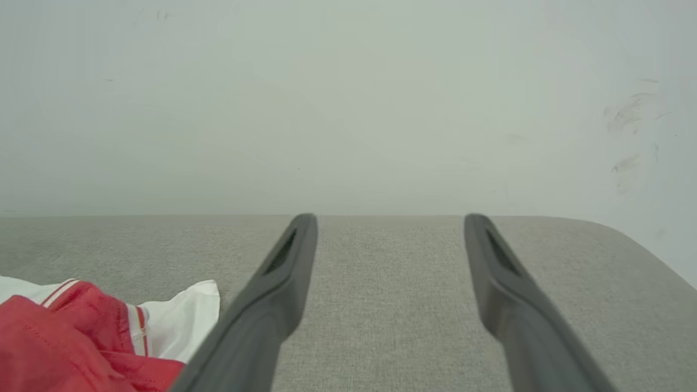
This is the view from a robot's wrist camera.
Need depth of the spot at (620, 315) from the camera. Depth: 29.7 centimeters.
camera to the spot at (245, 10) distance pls Looks like 55.9 centimeters.
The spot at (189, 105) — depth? 62.0 centimeters, roughly.
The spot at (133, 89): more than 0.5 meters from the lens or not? Yep.
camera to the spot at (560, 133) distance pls Somewhere near 58.7 centimeters.
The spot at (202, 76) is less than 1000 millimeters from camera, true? Yep.
